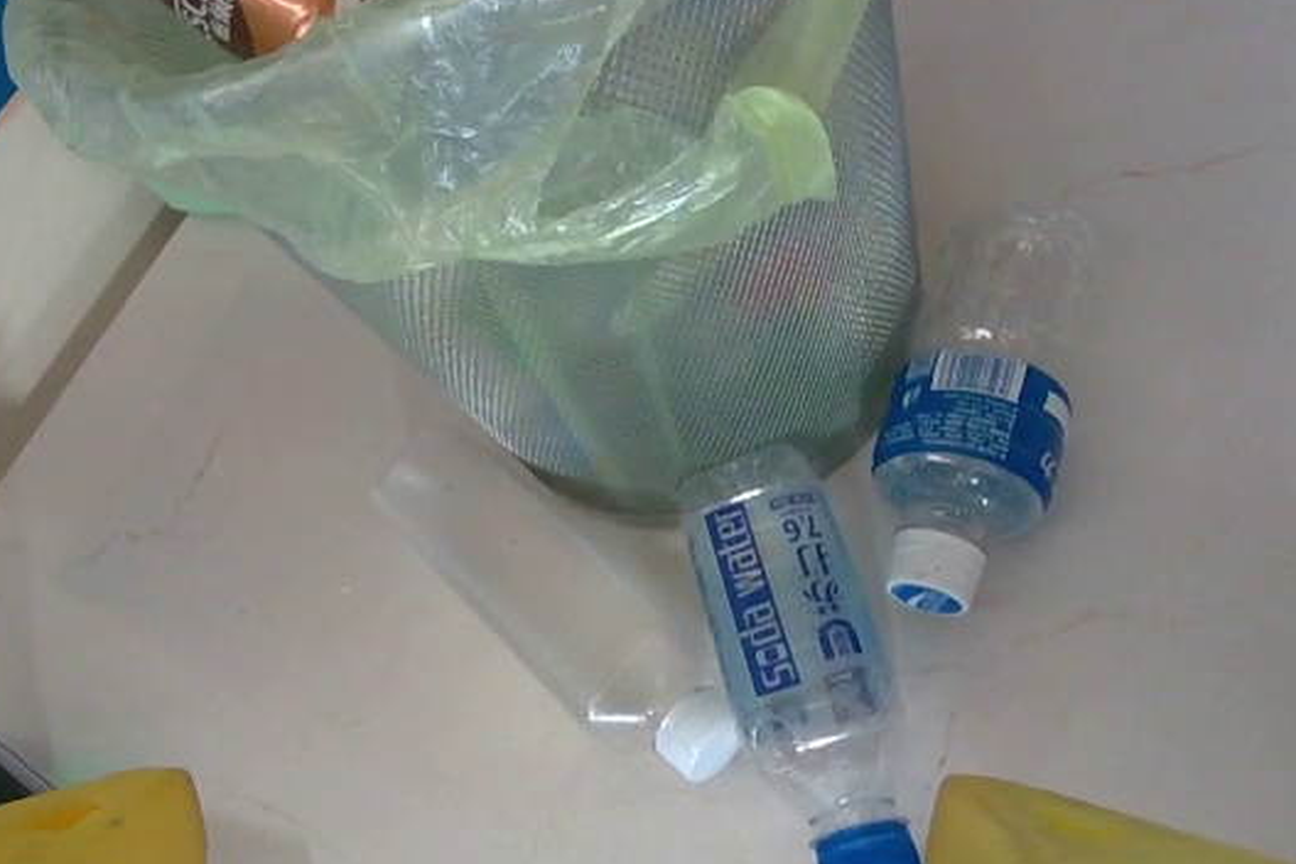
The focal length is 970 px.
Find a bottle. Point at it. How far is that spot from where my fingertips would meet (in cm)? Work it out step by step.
Where the fingertips would meet: at (566, 820), depth ≈ 9.4 cm
Bottle: at (798, 649), depth ≈ 33.0 cm
Forward = object depth - fingertip depth = 33.0 - 9.4 = 23.6 cm
Right of the fingertips ≈ 8.3 cm
Down from the fingertips ≈ 2.6 cm
Straight-line distance = √(forward² + right² + down²) = √(23.6² + 8.3² + 2.6²) = 25.2 cm
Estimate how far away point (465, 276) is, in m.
0.28
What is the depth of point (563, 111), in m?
0.19
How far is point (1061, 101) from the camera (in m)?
0.46
